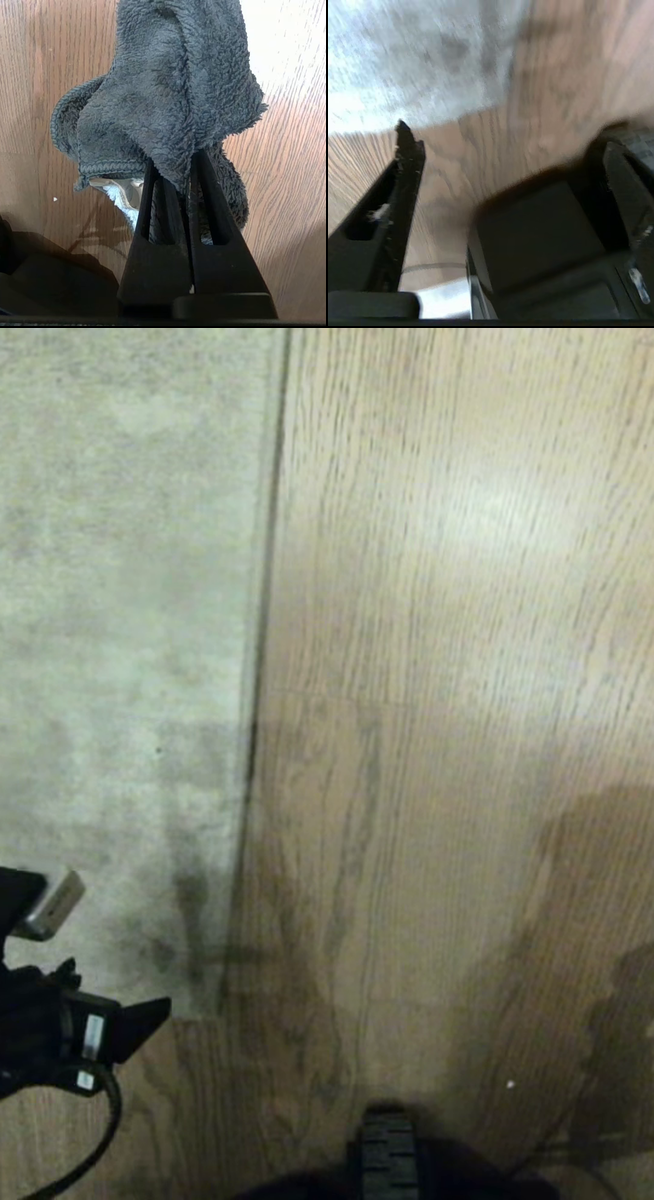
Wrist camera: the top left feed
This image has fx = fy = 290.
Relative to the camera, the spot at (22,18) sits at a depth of 40 cm.
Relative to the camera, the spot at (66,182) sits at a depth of 51 cm.
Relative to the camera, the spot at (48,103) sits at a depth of 45 cm.
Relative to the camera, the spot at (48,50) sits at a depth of 42 cm.
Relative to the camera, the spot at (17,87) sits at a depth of 44 cm.
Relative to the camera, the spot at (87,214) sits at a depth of 54 cm.
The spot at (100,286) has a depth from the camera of 54 cm.
